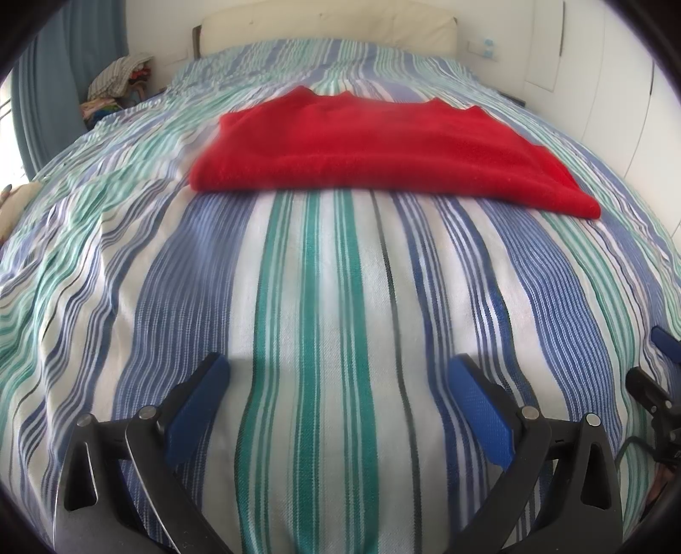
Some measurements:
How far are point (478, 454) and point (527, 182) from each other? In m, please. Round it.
0.20 m
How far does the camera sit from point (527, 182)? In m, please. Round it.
0.16 m
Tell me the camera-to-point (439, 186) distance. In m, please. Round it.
0.16 m
